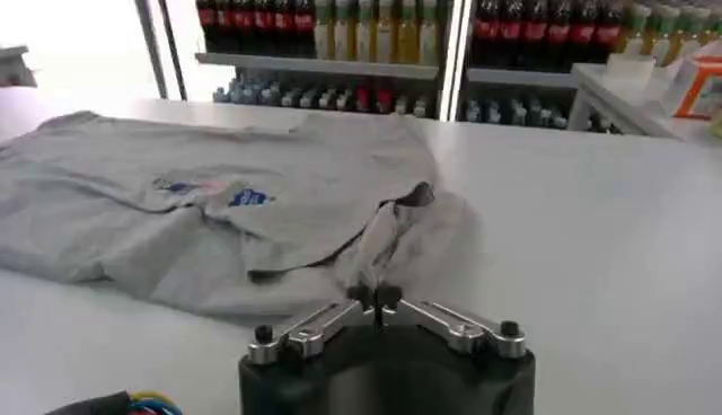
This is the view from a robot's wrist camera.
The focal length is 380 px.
depth order the shirt located at x=226, y=213 vs the point at x=109, y=54 - farther: The point at x=109, y=54.
the shirt located at x=226, y=213 → the point at x=520, y=184 length: 12.5 inches.
farther of the point at x=520, y=184 and the point at x=103, y=259: The point at x=520, y=184.
range to the point at x=76, y=81: 91.0 inches.
